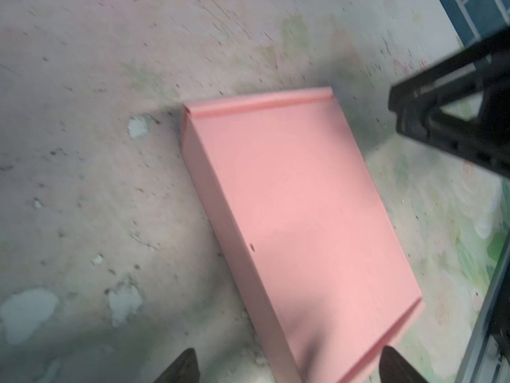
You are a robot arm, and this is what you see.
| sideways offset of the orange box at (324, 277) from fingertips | Right by 2.1 cm. |
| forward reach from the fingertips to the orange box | 3.8 cm. |
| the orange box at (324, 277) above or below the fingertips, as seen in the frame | Above. |
